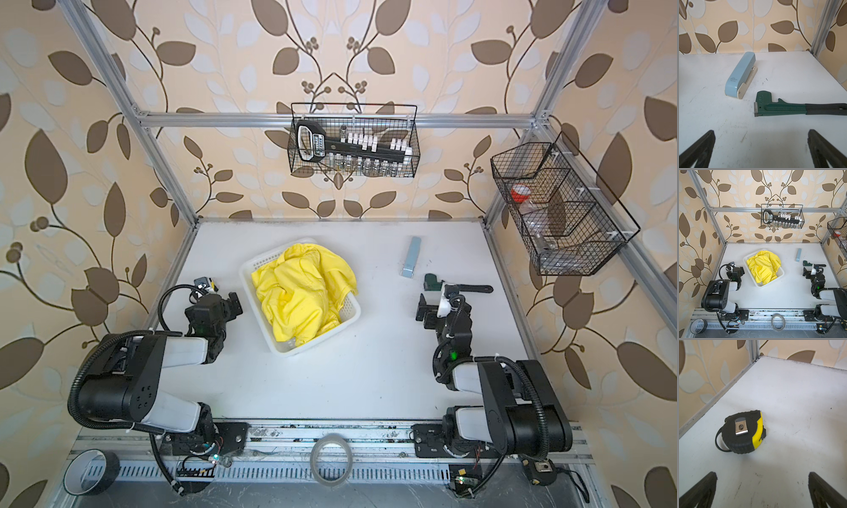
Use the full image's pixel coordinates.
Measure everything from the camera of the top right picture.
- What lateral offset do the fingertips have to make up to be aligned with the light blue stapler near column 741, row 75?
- left: 4.8 centimeters
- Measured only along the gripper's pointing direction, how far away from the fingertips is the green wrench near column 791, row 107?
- 10.4 centimeters
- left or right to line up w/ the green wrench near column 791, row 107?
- right
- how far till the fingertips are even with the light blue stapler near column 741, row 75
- 15.9 centimeters
